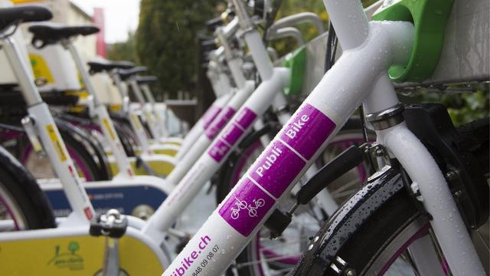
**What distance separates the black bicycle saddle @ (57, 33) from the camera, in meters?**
2.96 m.

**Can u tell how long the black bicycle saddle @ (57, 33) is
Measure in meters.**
0.25 m.

